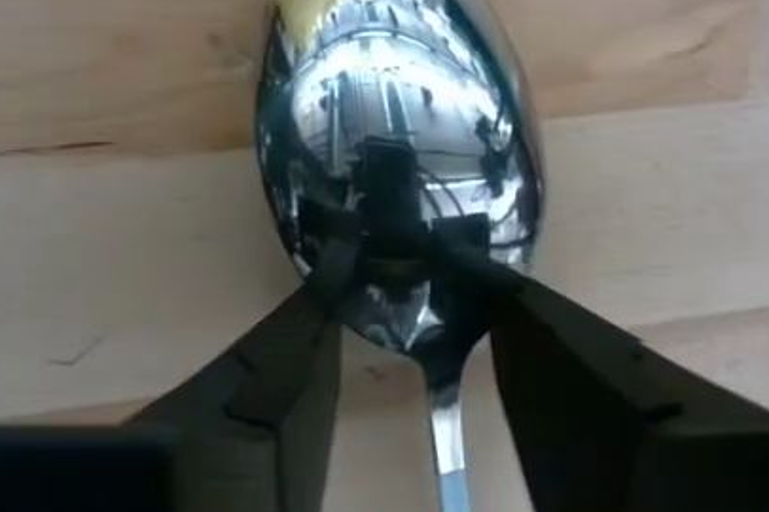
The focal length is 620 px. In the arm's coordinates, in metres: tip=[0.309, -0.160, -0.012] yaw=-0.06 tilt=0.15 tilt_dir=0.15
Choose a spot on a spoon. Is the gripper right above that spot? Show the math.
Spoon: pixel (394, 226)
Where the gripper would land: (416, 293)
Error right in the image ≈ -0.007 m
Error up in the image ≈ 0.020 m
Image right, in the arm's axes = (cos(yaw), sin(yaw)) = (cos(-0.06), sin(-0.06)) = (0.998, -0.060)
Image up, in the arm's axes = (-sin(yaw), cos(yaw)) = (0.060, 0.998)
Move = error right × image right + error up × image up = -0.007 × (0.998, -0.060) + 0.020 × (0.060, 0.998) = (-0.006, 0.020) m
New position = tip + move = (0.309, -0.160) + (-0.006, 0.020) = (0.303, -0.140) m
Distance to move = √((-0.006)² + 0.020²) = 0.021 m
Lined up (within 0.02 m)? 0.021 ≥ 0.02, so no
